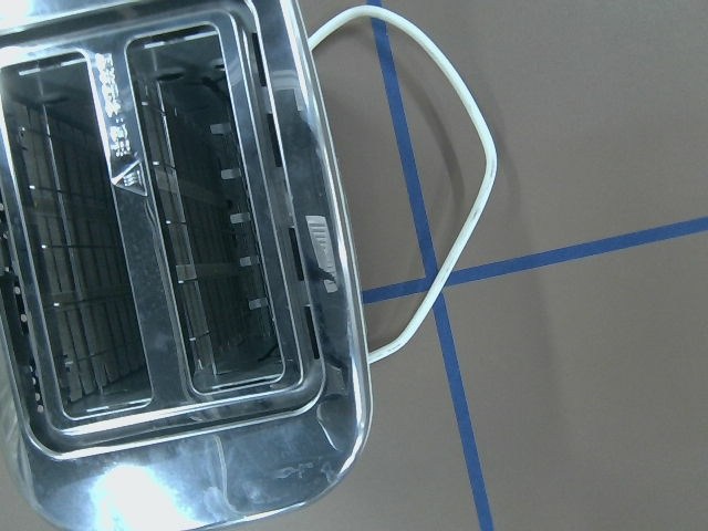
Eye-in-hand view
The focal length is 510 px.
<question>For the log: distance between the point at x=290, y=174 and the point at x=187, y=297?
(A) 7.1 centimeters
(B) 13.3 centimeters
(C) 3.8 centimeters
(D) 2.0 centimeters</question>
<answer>(A) 7.1 centimeters</answer>
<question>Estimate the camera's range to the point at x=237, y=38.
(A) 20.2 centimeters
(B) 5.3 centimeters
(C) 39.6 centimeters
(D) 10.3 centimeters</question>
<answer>(A) 20.2 centimeters</answer>
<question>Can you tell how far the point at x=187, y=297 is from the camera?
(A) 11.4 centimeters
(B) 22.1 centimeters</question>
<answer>(B) 22.1 centimeters</answer>
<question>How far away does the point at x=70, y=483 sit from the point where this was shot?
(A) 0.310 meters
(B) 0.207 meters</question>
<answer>(B) 0.207 meters</answer>
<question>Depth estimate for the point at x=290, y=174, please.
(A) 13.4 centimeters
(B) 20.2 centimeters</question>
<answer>(B) 20.2 centimeters</answer>
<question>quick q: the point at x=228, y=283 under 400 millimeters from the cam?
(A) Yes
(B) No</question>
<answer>(A) Yes</answer>
